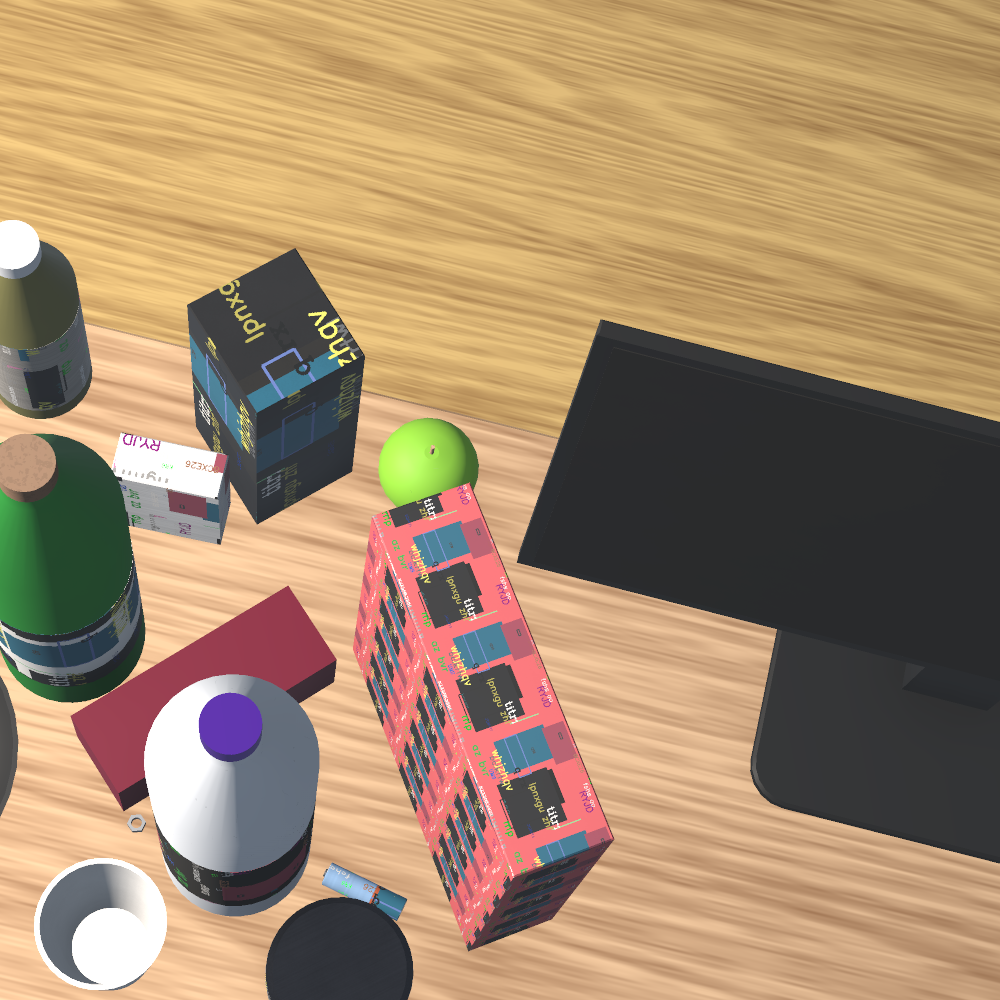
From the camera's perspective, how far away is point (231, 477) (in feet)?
4.793

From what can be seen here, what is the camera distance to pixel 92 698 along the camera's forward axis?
1420 mm

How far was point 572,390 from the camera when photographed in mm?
2541

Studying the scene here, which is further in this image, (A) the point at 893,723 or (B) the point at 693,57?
(B) the point at 693,57

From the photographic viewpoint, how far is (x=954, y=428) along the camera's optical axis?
1.054 metres

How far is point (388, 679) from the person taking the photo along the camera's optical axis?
1.339 meters

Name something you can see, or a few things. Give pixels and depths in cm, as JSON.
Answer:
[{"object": "block", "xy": [233, 648], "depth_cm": 138.5}, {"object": "battery", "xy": [363, 890], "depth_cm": 138.7}]

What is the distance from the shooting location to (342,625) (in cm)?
145.2

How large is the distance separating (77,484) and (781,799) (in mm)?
498

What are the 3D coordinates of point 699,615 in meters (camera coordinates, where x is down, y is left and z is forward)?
(0.073, -0.125, 1.476)

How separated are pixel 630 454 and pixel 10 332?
1.290ft

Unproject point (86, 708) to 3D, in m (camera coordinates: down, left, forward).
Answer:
(0.121, 0.240, 1.365)

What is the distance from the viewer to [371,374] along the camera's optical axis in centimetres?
252.4

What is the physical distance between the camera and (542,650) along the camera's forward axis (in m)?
1.459

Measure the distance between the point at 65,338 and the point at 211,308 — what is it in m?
0.125

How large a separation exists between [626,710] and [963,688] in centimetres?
20.6

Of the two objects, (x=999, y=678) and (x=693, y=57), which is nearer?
(x=999, y=678)

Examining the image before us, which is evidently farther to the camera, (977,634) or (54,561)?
(977,634)
